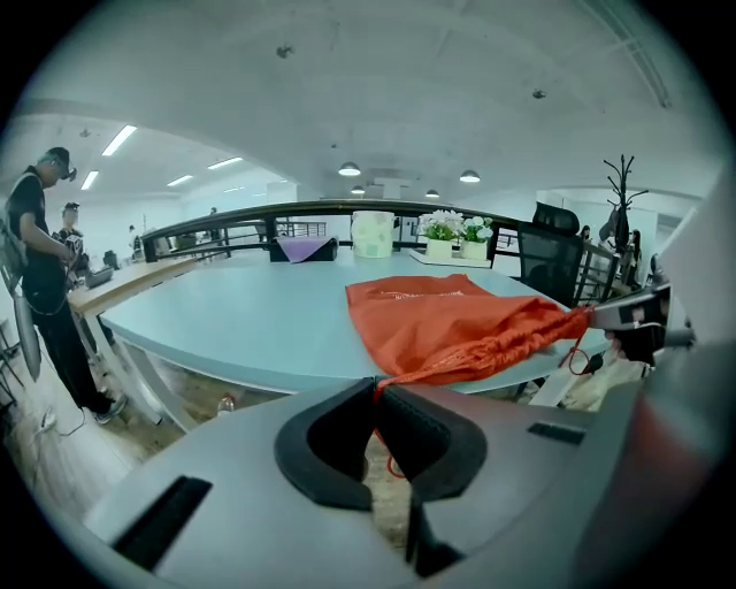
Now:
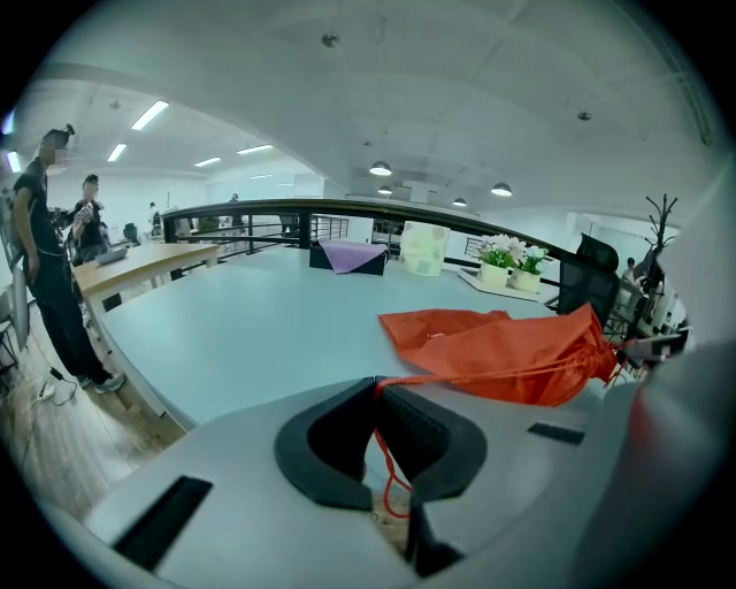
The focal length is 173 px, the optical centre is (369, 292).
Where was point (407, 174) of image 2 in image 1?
[377, 172]
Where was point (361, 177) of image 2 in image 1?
[333, 180]
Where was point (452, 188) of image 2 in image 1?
[423, 180]
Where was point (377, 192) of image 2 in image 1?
[350, 193]
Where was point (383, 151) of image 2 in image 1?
[350, 152]
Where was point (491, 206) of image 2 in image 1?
[462, 194]
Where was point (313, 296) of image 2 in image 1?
[266, 278]
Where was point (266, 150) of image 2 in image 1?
[236, 162]
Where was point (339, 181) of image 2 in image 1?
[311, 185]
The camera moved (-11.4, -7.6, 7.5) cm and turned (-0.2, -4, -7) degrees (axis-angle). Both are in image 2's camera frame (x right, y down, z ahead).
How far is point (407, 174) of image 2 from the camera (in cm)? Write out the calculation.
Same point in image 1: (377, 172)
Lens distortion: too large to triangulate
Depth by eye ~ 471.6 cm
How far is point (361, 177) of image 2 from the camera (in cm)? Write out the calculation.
Same point in image 1: (333, 180)
Lens distortion: too large to triangulate
Depth by eye ~ 514.3 cm
